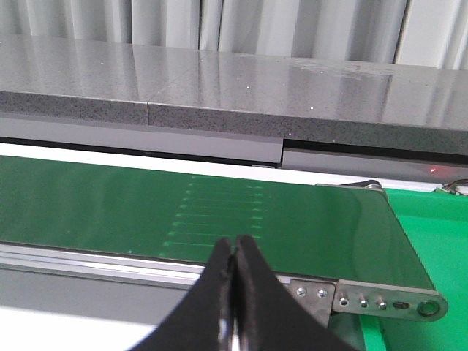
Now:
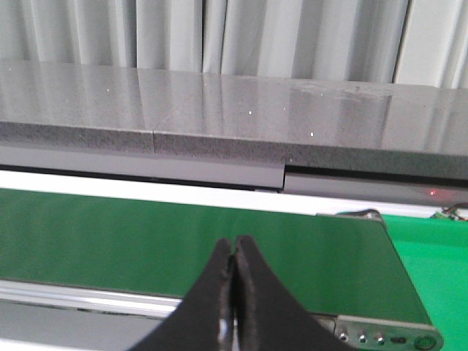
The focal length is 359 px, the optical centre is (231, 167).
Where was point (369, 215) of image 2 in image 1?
[370, 186]
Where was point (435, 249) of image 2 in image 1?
[435, 224]
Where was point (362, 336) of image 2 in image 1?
[363, 301]
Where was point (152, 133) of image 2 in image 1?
[146, 104]
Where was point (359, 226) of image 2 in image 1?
[359, 196]
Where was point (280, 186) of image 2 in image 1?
[278, 161]
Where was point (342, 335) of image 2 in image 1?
[342, 299]
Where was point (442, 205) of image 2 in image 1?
[443, 182]
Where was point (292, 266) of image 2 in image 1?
[290, 232]
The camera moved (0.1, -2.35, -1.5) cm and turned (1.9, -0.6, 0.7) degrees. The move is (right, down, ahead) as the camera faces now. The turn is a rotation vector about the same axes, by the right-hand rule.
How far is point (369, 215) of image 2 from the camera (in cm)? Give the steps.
Match in image 1: (370, 186)
Lens distortion: small
Corrected for the turn = (370, 186) rotated by (-1.9, 0.6, -0.7) degrees = (375, 196)
Parallax in y = 196 - 215 = -19 px
Pixels from centre = 196 - 167 = 29 px
Depth = (focal length * move down - pixels from centre * move ahead) / parallax = (359 * (-2.35) - 29 * (-1.5)) / (-19) = (-843.65 - (-43.5)) / (-19) = -800.15 / (-19) = 42.1 cm
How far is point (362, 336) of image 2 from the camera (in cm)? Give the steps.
Match in image 1: (363, 301)
Lens distortion: small
Corrected for the turn = (363, 301) rotated by (-1.9, 0.6, -0.7) degrees = (371, 314)
Parallax in y = 314 - 336 = -22 px
Pixels from centre = 314 - 167 = 147 px
Depth = (focal length * move down - pixels from centre * move ahead) / parallax = (359 * (-2.35) - 147 * (-1.5)) / (-22) = (-843.65 - (-220.5)) / (-22) = -623.15 / (-22) = 28.3 cm
